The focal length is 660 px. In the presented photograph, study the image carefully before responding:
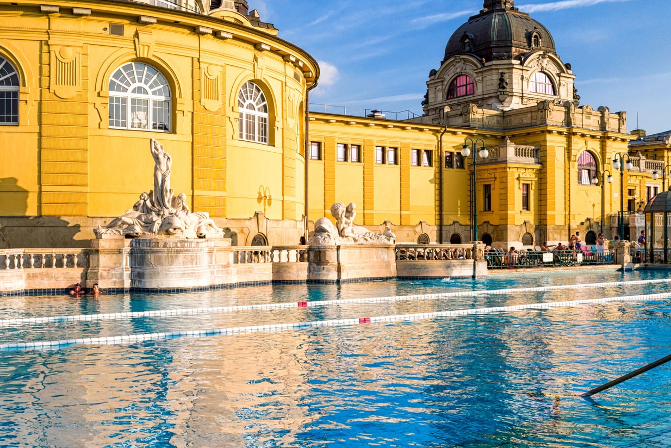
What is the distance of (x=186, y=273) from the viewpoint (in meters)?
20.2

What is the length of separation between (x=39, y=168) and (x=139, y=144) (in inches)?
150

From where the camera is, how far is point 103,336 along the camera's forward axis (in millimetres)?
11827

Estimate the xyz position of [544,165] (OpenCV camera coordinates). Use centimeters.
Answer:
(1599, -455, 5212)

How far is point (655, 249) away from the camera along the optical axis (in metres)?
39.3

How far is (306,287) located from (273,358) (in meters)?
12.4

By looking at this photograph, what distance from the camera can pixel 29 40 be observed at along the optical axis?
2433cm

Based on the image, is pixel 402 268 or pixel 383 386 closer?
pixel 383 386

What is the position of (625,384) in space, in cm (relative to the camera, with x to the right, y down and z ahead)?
(371, 206, 877)

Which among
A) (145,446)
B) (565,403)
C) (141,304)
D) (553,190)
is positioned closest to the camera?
(145,446)

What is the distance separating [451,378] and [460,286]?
15335mm

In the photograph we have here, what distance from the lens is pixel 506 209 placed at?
50622 mm

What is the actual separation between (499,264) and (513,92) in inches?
1110

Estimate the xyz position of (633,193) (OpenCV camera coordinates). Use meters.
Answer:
(26.45, -2.74, 60.69)

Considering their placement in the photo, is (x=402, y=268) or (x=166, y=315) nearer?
(x=166, y=315)

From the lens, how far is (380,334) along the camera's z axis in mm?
12655

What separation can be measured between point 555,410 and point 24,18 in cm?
2397

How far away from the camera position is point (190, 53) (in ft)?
88.7

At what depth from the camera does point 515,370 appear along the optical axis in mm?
9461

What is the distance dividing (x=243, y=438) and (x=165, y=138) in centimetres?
2169

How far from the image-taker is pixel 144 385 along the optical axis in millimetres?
8303

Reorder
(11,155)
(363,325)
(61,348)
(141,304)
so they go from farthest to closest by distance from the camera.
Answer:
(11,155) → (141,304) → (363,325) → (61,348)

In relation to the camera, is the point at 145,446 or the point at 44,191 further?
the point at 44,191
